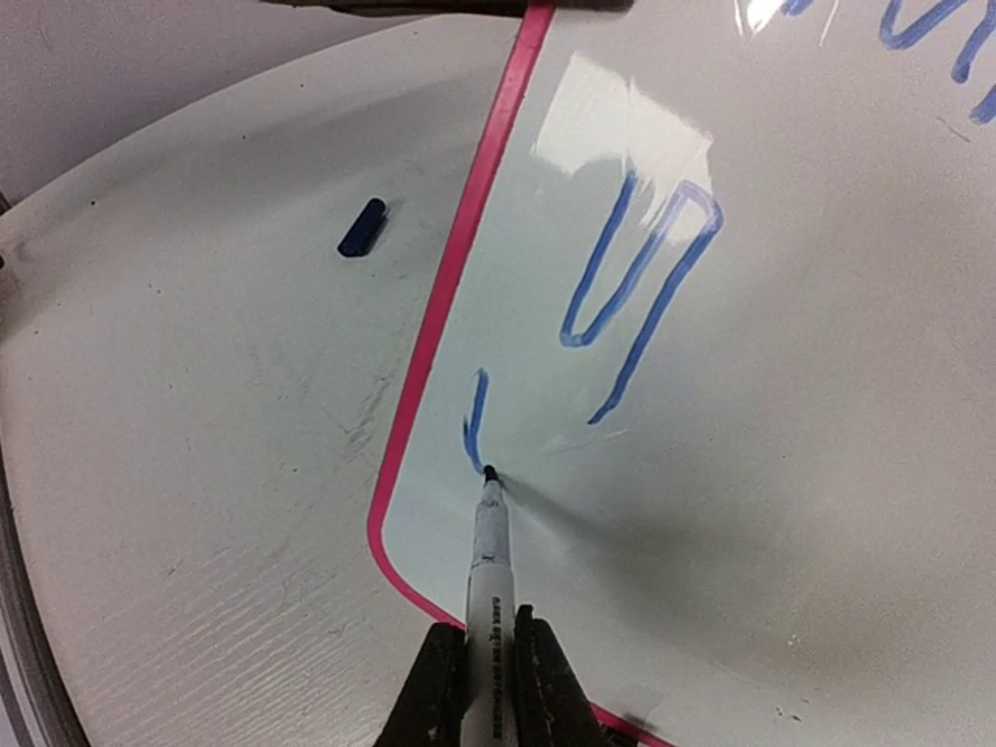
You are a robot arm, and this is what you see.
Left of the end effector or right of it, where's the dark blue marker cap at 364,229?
left
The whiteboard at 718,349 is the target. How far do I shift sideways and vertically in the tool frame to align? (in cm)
right 4.6, up 4.6
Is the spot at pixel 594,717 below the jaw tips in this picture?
yes
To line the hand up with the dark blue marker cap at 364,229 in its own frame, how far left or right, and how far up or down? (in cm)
left 7.1, up 3.1
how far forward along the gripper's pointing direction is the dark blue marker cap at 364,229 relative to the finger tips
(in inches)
9.5
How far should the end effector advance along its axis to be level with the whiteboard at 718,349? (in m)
0.033
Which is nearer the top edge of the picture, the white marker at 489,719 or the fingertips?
the fingertips
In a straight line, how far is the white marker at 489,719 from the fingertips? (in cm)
3.1
